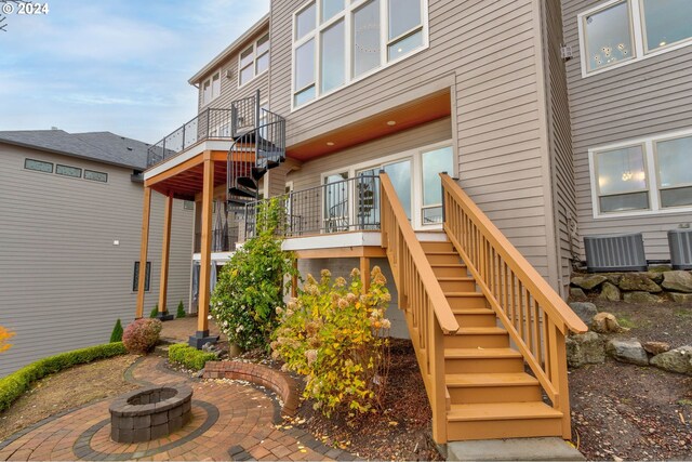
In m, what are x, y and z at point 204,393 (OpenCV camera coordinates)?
(-1.98, 2.28, 4.84)

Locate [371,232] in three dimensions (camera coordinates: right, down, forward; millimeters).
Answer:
(379, 16, 5145)

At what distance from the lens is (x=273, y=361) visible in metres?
5.55

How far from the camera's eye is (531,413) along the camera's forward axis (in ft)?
9.27

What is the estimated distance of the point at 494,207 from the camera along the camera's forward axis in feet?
16.4

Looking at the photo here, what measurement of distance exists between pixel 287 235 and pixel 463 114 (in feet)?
12.6

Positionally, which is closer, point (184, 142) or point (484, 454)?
point (484, 454)

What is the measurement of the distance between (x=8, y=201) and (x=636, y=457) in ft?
50.2

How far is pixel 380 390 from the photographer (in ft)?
11.7

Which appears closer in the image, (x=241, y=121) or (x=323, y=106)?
(x=323, y=106)

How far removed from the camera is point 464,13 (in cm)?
559

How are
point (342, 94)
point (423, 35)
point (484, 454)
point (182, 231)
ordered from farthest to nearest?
point (182, 231) > point (342, 94) > point (423, 35) > point (484, 454)

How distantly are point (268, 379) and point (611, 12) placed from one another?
9375 mm

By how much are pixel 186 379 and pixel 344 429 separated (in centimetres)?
354

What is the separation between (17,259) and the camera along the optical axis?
10.8 metres

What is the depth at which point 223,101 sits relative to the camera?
13.6 meters

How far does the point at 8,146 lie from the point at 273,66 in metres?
8.97

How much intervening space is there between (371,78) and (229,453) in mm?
6400

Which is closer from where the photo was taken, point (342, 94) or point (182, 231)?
point (342, 94)

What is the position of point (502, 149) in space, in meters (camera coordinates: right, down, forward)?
(2.27, -1.18, 5.02)

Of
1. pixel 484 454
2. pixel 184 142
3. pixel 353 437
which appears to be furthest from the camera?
pixel 184 142

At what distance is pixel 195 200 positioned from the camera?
13070mm

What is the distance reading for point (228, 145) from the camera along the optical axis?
26.5 ft
